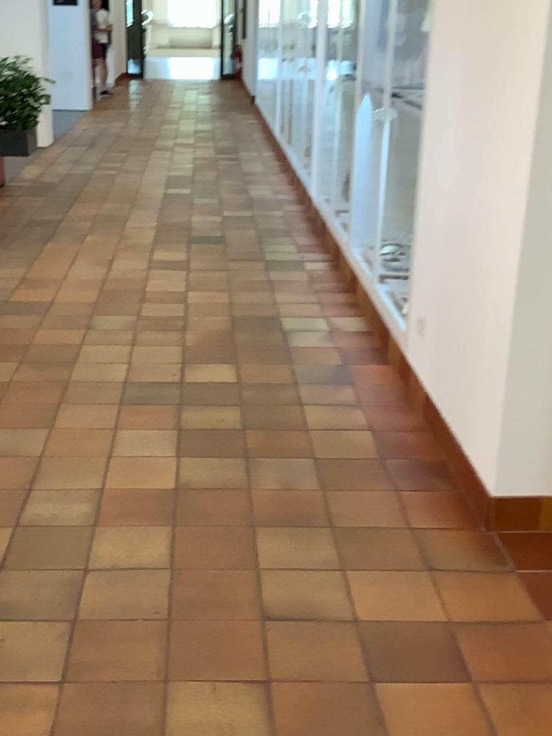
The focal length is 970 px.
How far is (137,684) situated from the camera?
2.38m

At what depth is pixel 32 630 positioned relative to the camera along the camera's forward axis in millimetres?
2552

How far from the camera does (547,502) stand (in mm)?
3225

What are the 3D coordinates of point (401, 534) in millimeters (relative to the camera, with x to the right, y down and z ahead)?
(393, 520, 3101)

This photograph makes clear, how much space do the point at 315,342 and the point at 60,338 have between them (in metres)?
1.26

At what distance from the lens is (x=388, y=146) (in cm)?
485

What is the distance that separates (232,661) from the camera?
248 cm

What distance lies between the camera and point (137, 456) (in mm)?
3525

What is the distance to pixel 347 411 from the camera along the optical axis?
13.2ft

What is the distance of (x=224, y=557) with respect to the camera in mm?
2935

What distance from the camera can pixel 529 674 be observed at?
2.48m

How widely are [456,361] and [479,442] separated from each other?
0.44 m

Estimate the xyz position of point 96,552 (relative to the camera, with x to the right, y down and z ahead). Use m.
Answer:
(-0.54, 0.56, 2.92)

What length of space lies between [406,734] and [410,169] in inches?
113

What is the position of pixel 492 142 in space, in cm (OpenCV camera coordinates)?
(67, -70, 300)
